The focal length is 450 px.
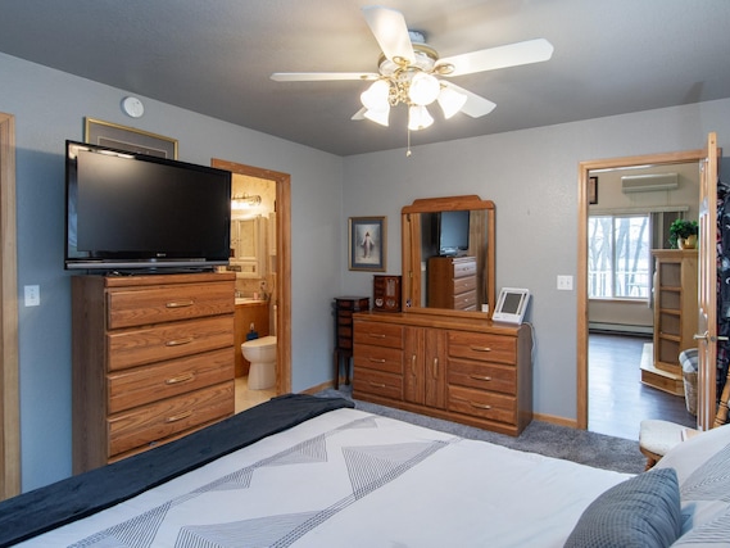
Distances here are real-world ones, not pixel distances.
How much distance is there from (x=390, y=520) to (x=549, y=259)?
290 centimetres

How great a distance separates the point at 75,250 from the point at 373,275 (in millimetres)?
2711

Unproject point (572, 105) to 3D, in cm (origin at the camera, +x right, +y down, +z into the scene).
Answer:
(143, -116, 304)

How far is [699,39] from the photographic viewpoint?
6.83 feet

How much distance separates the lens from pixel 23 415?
245 centimetres

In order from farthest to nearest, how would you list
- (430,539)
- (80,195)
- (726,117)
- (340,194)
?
1. (340,194)
2. (726,117)
3. (80,195)
4. (430,539)

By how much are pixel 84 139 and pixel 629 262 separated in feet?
25.0

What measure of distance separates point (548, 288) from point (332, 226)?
217 cm

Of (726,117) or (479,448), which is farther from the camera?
(726,117)

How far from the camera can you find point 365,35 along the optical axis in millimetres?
2071

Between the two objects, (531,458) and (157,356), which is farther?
(157,356)

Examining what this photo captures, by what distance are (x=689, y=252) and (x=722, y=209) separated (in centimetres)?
205

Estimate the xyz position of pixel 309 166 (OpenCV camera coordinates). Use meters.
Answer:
(-0.53, -1.03, 4.28)

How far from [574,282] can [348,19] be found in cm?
259

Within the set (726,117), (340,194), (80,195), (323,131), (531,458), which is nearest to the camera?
(531,458)

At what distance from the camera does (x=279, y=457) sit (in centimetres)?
157

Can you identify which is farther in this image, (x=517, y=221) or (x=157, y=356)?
(x=517, y=221)

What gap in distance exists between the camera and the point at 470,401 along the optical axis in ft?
11.5

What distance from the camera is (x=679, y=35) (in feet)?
6.72

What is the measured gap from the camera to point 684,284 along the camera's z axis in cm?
454

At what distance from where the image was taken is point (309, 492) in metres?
1.33

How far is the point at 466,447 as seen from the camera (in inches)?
64.9

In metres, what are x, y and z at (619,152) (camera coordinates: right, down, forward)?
(1.89, -0.91, 3.28)
